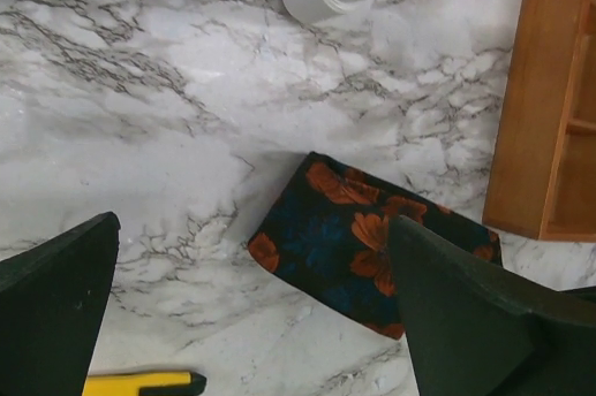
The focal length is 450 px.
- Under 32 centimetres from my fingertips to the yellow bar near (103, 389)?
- yes
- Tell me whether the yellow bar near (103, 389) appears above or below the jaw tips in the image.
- below
